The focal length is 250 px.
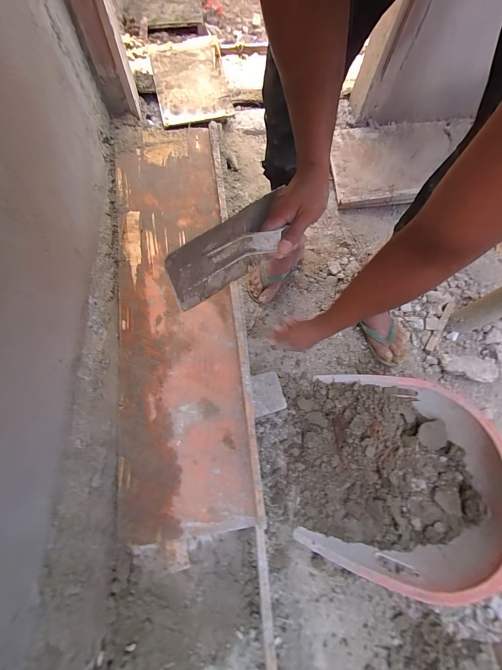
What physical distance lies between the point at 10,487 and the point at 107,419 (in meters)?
0.189

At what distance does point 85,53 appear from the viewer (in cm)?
68.7

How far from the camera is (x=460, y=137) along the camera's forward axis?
919 millimetres

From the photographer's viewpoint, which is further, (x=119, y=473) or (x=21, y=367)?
(x=119, y=473)

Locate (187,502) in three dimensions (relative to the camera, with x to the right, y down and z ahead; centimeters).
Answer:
(-13.5, 35.9, 54.0)

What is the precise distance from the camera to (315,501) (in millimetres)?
599

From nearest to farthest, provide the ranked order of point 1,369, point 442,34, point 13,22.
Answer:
1. point 1,369
2. point 13,22
3. point 442,34

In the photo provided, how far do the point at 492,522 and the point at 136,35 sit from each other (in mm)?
1935

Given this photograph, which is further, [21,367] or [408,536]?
[408,536]

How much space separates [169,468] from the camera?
55.6 centimetres

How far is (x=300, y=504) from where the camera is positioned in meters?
0.601

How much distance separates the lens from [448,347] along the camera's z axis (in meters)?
0.772

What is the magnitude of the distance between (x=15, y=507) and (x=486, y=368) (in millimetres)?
1089

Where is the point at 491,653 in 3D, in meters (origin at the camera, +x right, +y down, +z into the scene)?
(0.489, 0.647, 0.513)

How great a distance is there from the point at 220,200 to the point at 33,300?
0.503 m

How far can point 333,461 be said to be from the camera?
607 mm

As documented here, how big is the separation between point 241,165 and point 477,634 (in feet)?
4.402

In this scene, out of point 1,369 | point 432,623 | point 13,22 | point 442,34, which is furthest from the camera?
point 442,34

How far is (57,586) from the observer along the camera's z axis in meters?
0.407

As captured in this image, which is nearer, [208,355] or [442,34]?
[208,355]

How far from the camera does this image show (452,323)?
78.5 cm

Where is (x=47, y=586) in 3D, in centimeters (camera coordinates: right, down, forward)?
(-32.2, 39.7, 39.8)

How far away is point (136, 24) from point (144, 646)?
1981mm
